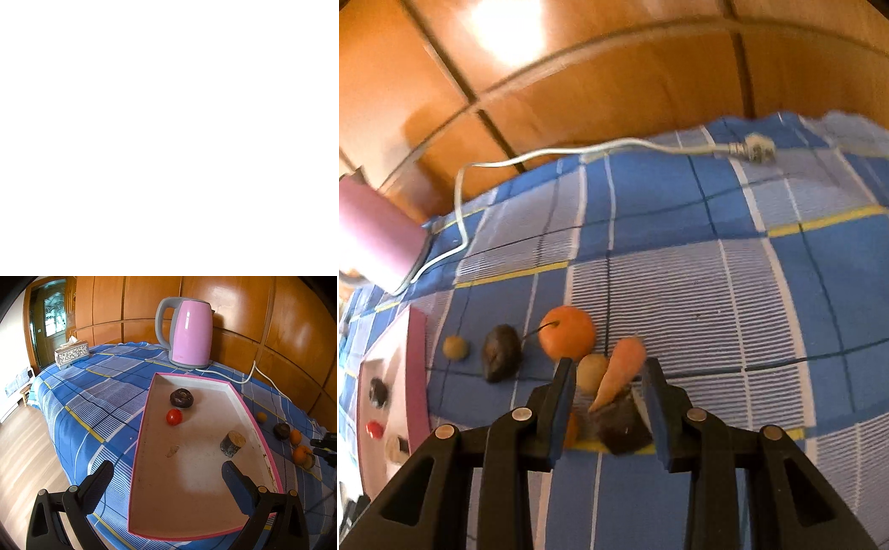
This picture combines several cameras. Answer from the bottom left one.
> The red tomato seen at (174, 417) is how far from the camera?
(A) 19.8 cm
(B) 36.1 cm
(A)
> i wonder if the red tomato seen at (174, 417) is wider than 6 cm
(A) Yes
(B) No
(B)
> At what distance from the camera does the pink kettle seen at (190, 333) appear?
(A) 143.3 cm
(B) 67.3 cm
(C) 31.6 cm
(C)
